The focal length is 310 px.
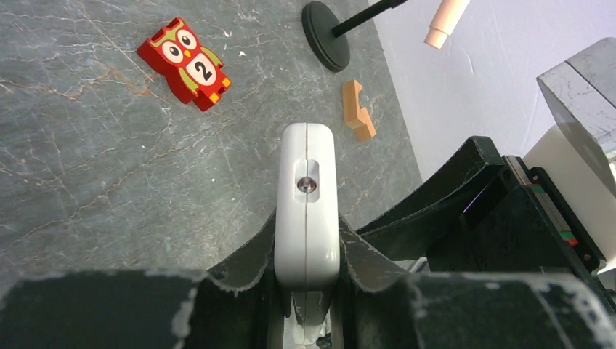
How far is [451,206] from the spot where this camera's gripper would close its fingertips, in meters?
0.080

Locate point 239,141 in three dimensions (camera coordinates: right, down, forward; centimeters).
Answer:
(-7.3, -3.3, 30.9)

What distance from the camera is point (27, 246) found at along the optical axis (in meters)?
0.167

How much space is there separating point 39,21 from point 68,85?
0.043 m

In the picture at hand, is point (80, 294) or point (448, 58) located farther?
point (448, 58)

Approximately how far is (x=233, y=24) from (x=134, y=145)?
193 mm

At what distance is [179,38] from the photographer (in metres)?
0.259

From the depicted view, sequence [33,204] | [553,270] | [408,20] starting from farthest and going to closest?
[408,20]
[33,204]
[553,270]

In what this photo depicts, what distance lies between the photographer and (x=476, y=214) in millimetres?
168

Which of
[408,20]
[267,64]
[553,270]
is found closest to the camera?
[553,270]

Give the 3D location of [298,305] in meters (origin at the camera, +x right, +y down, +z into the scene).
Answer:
(-0.004, 0.040, 0.096)

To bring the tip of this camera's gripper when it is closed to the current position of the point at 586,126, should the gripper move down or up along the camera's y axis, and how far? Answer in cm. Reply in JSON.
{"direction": "up", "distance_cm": 3.5}

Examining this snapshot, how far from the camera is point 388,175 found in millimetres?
593

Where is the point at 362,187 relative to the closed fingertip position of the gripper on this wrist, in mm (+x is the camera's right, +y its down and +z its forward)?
(81, 0, 347)

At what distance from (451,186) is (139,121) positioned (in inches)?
8.64

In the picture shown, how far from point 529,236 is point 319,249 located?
0.107 meters

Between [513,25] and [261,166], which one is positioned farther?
[513,25]

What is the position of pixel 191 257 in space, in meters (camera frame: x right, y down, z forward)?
(-0.093, 0.064, 0.240)

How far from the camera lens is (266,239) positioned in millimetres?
115

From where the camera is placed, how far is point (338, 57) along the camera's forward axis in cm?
50.5

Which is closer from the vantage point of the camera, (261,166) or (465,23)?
(261,166)

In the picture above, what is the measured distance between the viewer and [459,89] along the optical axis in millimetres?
721

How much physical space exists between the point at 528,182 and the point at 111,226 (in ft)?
0.790

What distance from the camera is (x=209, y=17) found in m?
0.319

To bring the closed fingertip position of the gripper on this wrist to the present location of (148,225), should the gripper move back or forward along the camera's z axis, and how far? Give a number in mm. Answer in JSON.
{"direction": "forward", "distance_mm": 71}

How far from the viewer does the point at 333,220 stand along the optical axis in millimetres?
86

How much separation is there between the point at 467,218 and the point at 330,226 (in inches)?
4.83
